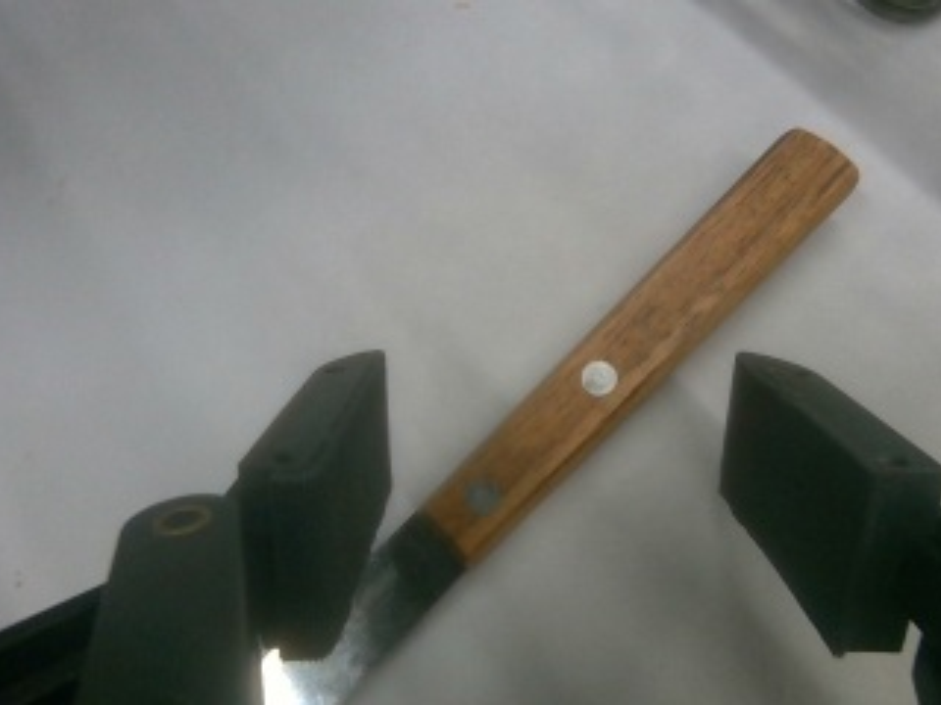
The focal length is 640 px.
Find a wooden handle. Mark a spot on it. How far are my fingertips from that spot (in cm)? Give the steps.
Where the fingertips would meet: at (549, 390), depth ≈ 11.2 cm
Wooden handle: at (795, 183), depth ≈ 11.2 cm
Ahead = object depth - fingertip depth = 11.2 - 11.2 = 0.0 cm
Right of the fingertips ≈ 4.3 cm
Down from the fingertips ≈ -3.6 cm
Total distance = √(ahead² + right² + down²) = √(0.0² + 4.3² + (-3.6)²) = 5.6 cm
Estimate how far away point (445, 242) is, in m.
0.128
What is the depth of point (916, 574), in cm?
6.6
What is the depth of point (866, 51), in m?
0.136
